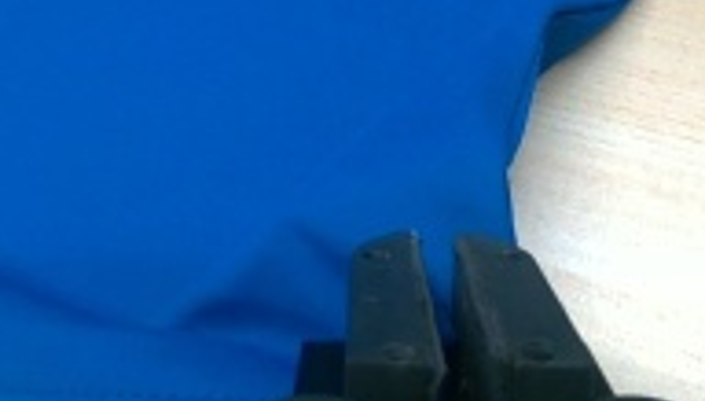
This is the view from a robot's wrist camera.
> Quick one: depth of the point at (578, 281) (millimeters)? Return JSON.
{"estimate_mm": 148}
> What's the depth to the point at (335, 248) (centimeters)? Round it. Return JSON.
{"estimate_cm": 14}
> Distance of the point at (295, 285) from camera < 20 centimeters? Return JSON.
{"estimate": true}
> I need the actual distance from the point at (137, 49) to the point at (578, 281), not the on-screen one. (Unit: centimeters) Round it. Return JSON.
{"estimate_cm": 11}
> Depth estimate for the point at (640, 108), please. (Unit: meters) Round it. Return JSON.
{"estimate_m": 0.17}
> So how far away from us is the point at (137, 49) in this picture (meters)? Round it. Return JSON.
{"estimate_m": 0.18}
